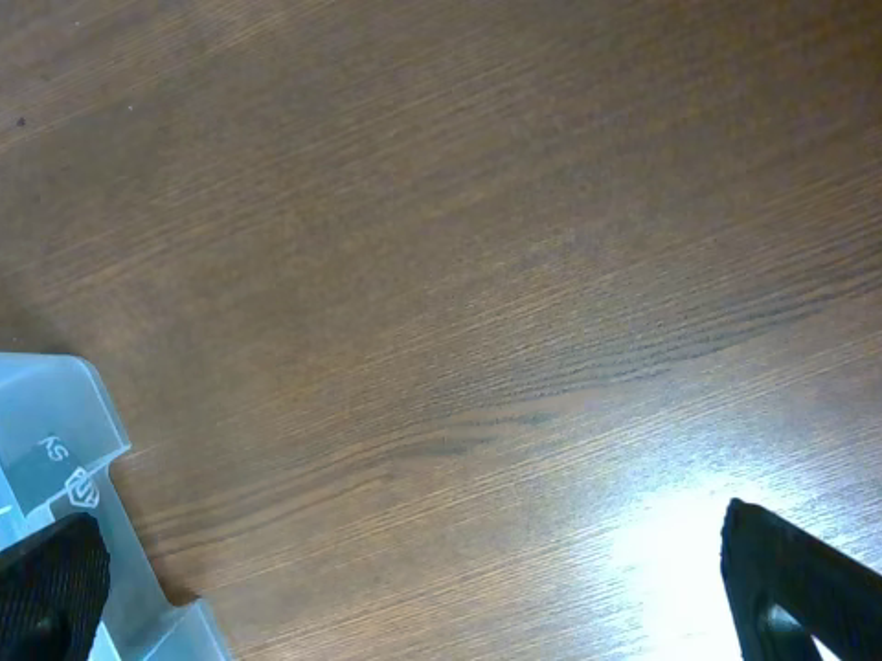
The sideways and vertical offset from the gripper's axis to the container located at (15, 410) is 17 cm left and 8 cm down.
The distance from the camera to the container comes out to 27 cm.
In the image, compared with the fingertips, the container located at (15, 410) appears higher.
